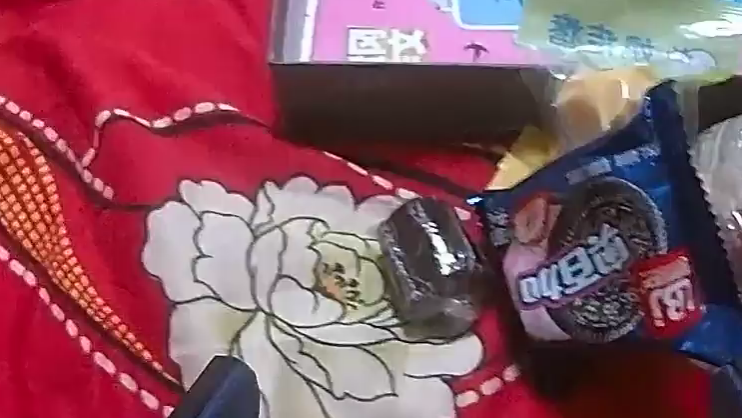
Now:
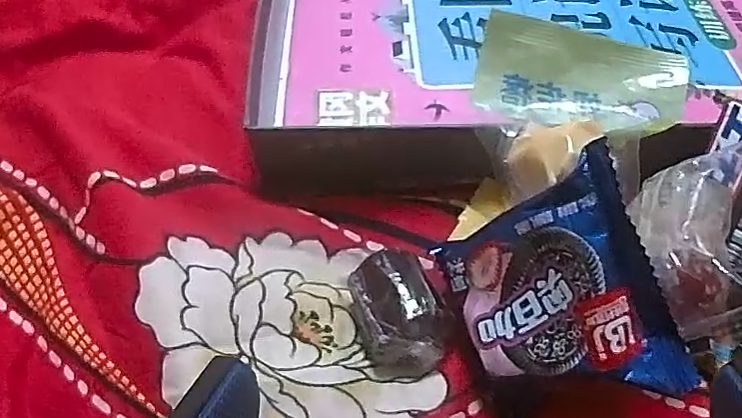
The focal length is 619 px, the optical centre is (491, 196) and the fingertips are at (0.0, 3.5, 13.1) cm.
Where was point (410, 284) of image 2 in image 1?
[447, 236]
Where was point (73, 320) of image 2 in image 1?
[77, 271]
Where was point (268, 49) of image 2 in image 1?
out of view
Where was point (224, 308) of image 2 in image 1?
[240, 258]
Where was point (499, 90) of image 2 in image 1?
[547, 30]
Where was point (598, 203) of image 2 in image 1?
[661, 153]
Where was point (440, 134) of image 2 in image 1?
[482, 74]
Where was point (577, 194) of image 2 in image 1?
[638, 142]
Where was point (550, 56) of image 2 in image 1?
out of view
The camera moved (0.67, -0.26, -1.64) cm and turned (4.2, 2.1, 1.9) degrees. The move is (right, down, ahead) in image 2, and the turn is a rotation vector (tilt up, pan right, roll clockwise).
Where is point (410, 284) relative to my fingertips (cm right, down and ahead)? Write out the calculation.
Same point in image 1: (447, 236)
Lens distortion: small
Corrected for the turn = (447, 236) rotated by (-4.2, -2.1, -1.9) degrees = (426, 284)
Disparity in x = 426 - 410 = 16 px
Pixels from centre = 426 - 491 = -65 px
Depth = (focal length * move right - pixels from centre * move ahead) / disparity = (619 * 0.67 - (-65) * (-1.64)) / 16 = (414.73 - 106.6) / 16 = 308.13 / 16 = 19.3 cm
Right of the camera = (x - centre x) * depth / focal length = (410 - 491) * 19.3 / 619 = -2.5 cm
Down from the camera = (y - centre y) * depth / focal length = (284 - 196) * 19.3 / 619 = 2.7 cm
Offset = (right, down, depth) - fingertips = (-2.5, 2.7, 19.3) - (0.0, 3.5, 13.1) = (-2.5, -0.8, 6.2) cm
Is that point where the fingertips would close? no
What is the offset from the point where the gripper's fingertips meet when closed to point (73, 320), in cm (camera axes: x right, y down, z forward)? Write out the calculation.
Same point in image 1: (77, 271)
Lens distortion: too large to triangulate
Estimated depth ~ 16.7 cm
Right of the camera ~ -13.8 cm
Down from the camera ~ 4.1 cm
Offset = (right, down, depth) - fingertips = (-13.8, 4.1, 16.7) - (0.0, 3.5, 13.1) = (-13.8, 0.6, 3.6) cm
Is that point where the fingertips would close? no
